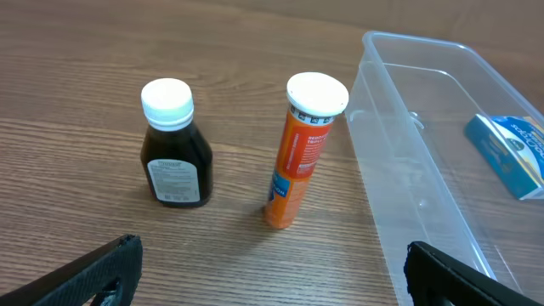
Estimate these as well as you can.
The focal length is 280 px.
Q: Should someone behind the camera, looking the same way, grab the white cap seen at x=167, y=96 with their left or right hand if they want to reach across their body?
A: right
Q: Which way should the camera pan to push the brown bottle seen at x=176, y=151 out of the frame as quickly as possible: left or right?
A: right
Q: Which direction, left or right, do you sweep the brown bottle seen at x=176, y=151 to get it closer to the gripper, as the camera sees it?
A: right
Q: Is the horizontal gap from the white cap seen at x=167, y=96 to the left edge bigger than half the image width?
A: no
